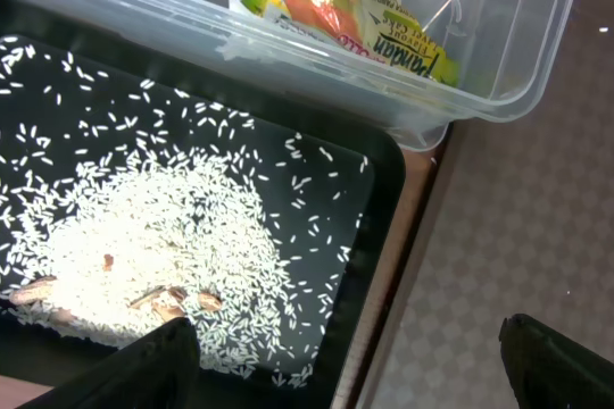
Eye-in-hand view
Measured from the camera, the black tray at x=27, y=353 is 21.7 centimeters away.
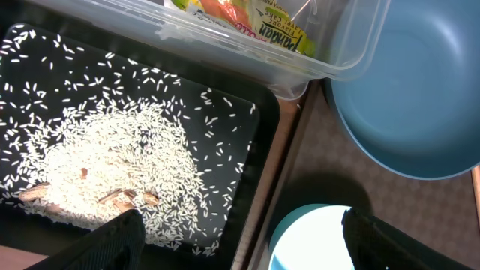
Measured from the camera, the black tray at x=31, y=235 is 21.5 centimeters away.
